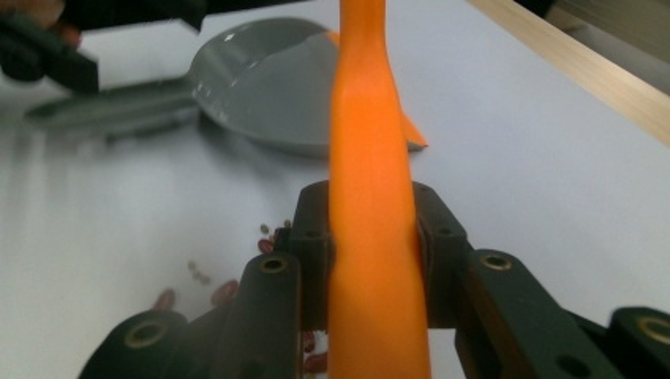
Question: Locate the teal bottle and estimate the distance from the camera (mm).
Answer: no teal bottle in view

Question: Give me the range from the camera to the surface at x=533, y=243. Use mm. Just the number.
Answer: 204

